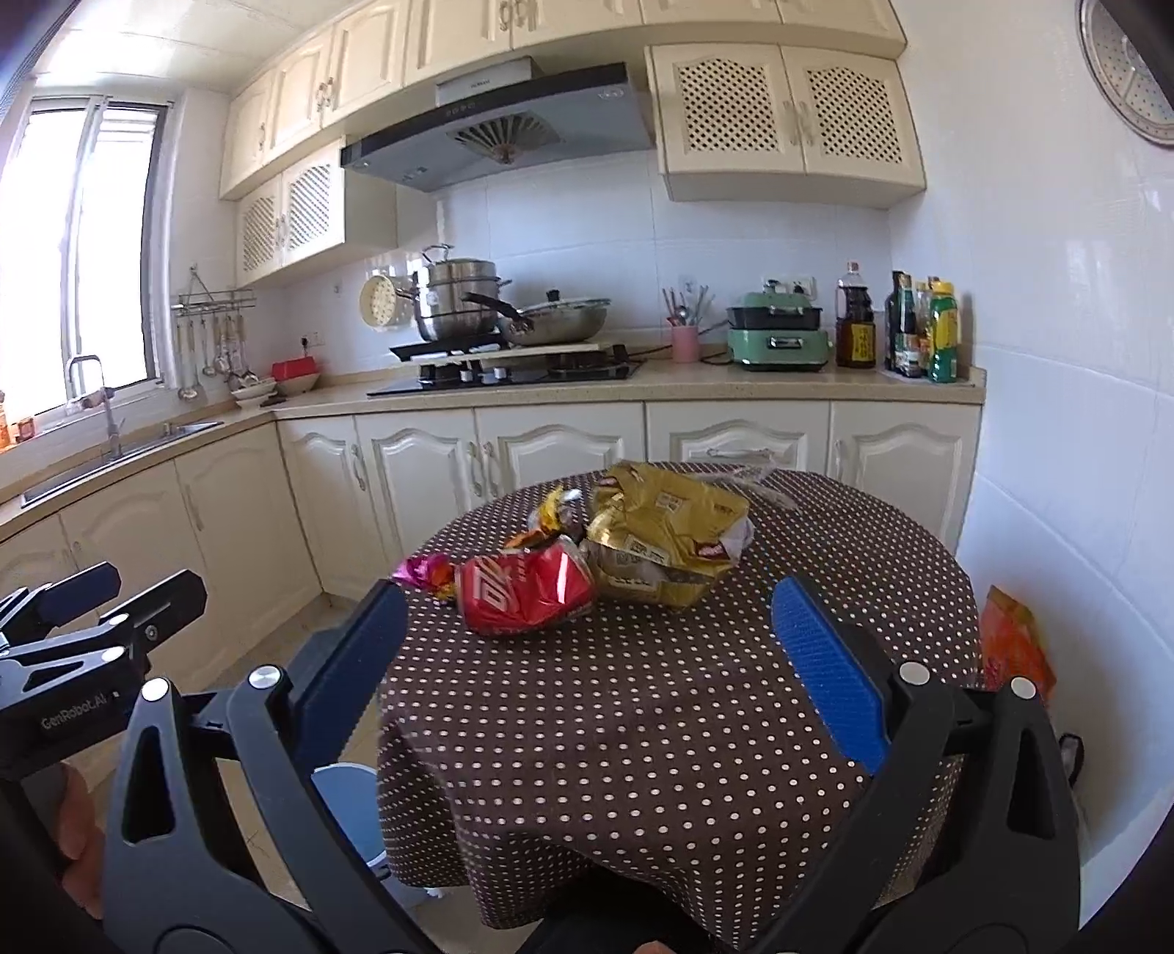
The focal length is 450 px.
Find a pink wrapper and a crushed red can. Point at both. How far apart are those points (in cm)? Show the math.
Pink wrapper: at (423, 569), depth ≈ 35.7 cm
Crushed red can: at (525, 591), depth ≈ 33.6 cm
Offset in the image plane ≈ 9.3 cm
Depth offset = 35.7 − 33.6 = 2.1 cm
Distance = √(offset in the image plane² + depth offset²) = √(9.3² + 2.1²) = 9.5 cm
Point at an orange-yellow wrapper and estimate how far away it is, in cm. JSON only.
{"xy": [551, 514], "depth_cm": 43.8}
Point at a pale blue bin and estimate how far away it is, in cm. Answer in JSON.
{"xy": [349, 800], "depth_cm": 57.9}
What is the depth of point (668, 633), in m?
0.312
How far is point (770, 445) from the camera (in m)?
0.921
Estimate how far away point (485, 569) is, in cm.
32.5
